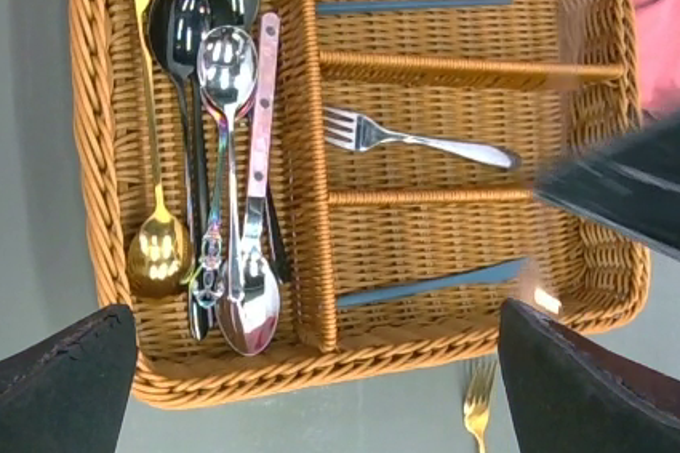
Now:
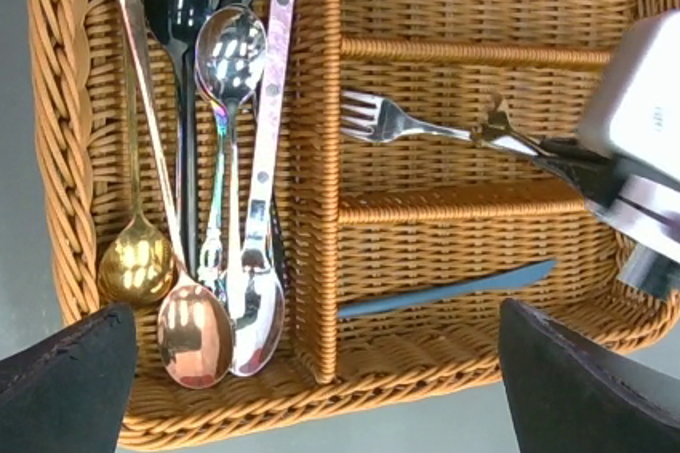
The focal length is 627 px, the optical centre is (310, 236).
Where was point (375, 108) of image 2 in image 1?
[352, 121]
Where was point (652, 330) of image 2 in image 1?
[623, 310]
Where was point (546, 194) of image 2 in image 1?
[509, 187]
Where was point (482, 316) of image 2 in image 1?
[468, 309]
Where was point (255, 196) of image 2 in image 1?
[251, 193]
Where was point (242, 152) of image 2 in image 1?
[239, 159]
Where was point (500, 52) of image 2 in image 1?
[451, 62]
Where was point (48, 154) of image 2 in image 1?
[84, 138]
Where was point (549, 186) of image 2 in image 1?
[512, 185]
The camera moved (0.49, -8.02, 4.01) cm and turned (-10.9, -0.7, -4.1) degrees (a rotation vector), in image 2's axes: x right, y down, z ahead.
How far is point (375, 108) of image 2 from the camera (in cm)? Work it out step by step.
Match in image 1: (352, 121)
Lens distortion: small
Without the rotation = (352, 121) rotated by (10.9, 0.7, 4.1) degrees = (375, -5)
Shift in y = -5 - 108 = -113 px
Pixels from centre = -5 - 236 = -241 px
Depth = (focal length * move down - pixels from centre * move ahead) / shift = (627 * (-8.02) - (-241) * 4.01) / (-113) = (-5028.54 - (-966.41)) / (-113) = -4062.13 / (-113) = 35.9 cm
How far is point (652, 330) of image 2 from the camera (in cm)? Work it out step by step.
Match in image 1: (623, 310)
Lens distortion: small
Without the rotation = (623, 310) rotated by (10.9, 0.7, 4.1) degrees = (628, 213)
Shift in y = 213 - 330 = -117 px
Pixels from centre = 213 - 236 = -23 px
Depth = (focal length * move down - pixels from centre * move ahead) / shift = (627 * (-8.02) - (-23) * 4.01) / (-117) = (-5028.54 - (-92.23)) / (-117) = -4936.31 / (-117) = 42.2 cm
